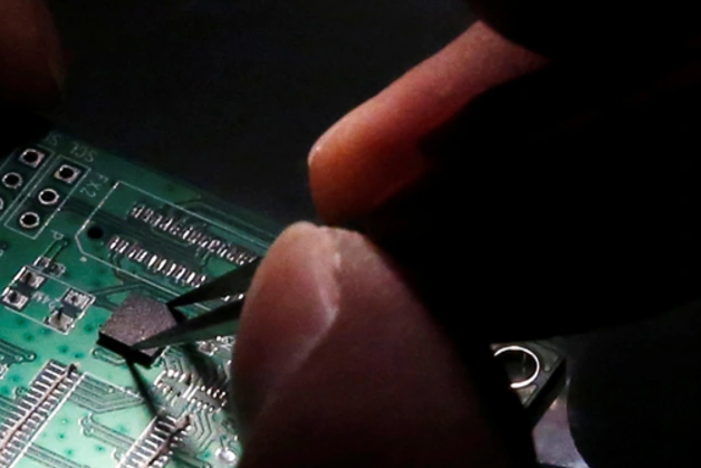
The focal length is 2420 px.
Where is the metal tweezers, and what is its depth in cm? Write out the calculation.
Position in the image: (208, 317)
Endpoints: (135, 347), (261, 261)
Span in pixels = sqrt((261 - 135)^2 + (347 - 261)^2) = 153 px
Actual span ≈ 1.3 cm
Depth = focal length * actual span / span in pixels = 2420 * 1.3 / 153 = 20.6 cm
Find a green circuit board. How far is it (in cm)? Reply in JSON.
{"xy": [37, 395], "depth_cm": 20.7}
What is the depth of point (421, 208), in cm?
18.1
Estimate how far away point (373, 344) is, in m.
0.178
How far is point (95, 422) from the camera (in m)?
0.205
